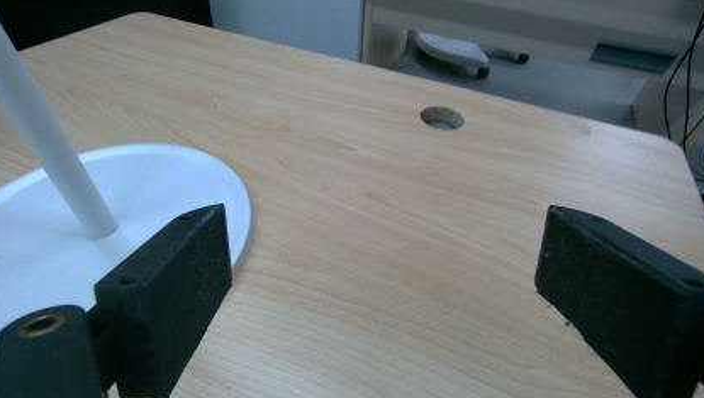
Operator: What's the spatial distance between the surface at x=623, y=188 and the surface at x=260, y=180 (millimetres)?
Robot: 337 mm
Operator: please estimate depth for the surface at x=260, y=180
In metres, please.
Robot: 0.328 m
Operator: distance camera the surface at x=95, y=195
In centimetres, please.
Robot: 24.5 cm
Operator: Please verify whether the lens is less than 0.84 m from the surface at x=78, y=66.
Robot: Yep
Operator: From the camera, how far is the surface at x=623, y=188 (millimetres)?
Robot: 344 mm
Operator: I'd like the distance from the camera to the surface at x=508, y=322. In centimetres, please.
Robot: 23.9 cm
